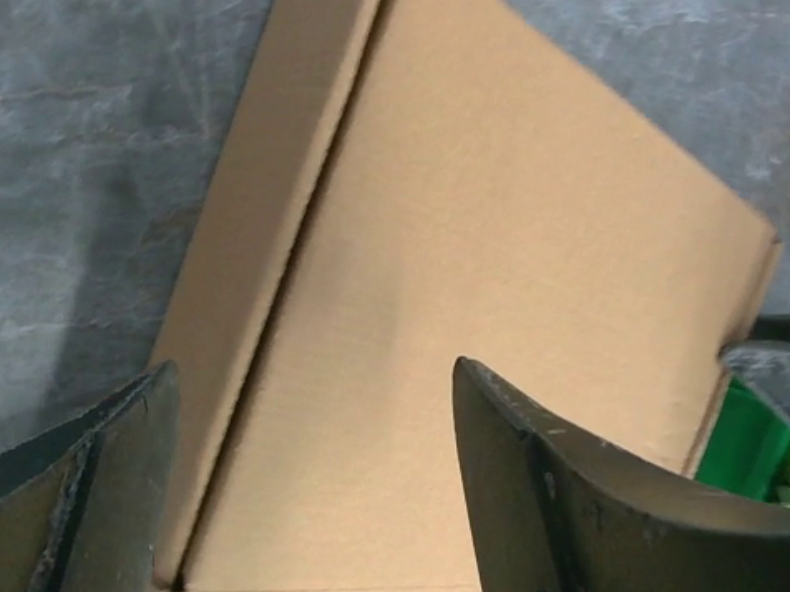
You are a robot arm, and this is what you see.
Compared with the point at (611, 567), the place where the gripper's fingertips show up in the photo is higher.
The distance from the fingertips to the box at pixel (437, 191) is 7 cm.
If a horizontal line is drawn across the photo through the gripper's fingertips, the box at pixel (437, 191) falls above it.
